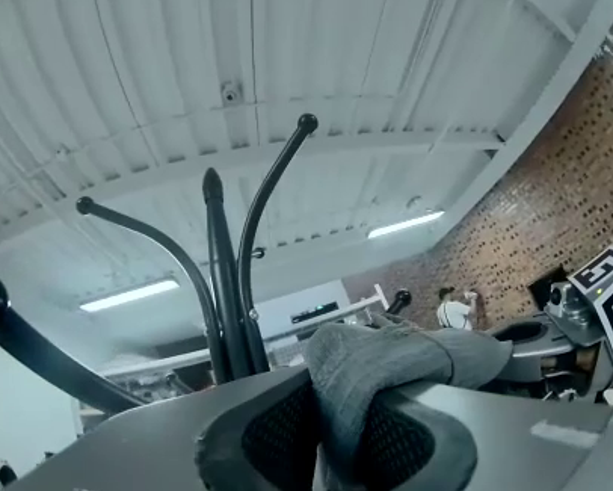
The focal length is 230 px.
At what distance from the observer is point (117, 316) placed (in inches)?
109.38

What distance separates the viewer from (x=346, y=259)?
3414mm

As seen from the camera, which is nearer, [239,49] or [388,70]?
[239,49]

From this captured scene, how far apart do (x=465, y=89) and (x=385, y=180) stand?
3.989 ft

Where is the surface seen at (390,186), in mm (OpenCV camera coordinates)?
(978, -694, 2531)

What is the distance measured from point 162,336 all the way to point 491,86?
5.53 m

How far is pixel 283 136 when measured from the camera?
5.188 feet

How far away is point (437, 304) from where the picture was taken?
156.66 inches

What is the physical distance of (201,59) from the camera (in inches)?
38.26

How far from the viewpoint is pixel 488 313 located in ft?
9.29

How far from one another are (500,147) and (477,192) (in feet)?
2.29

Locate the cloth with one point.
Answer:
(382, 369)

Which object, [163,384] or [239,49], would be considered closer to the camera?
[239,49]

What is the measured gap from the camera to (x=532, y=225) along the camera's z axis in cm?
197.9

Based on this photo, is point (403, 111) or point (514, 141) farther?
point (514, 141)

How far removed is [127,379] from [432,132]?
4.75 meters

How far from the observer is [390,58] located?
3.954 ft

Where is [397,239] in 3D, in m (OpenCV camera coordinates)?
(1.516, -0.100, 3.626)
